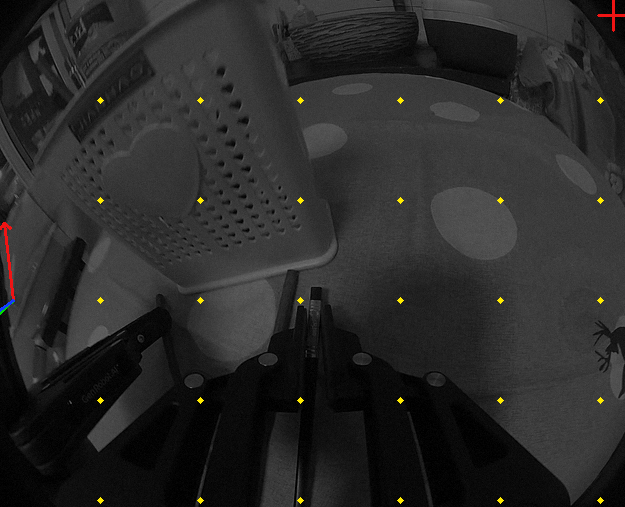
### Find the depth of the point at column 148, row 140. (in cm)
7.1 centimeters

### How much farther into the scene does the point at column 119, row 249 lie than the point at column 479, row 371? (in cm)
16.8 centimeters

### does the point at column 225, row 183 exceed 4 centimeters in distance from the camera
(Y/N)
Y

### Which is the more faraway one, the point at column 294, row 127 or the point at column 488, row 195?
the point at column 488, row 195

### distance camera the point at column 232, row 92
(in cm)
6.5 centimeters

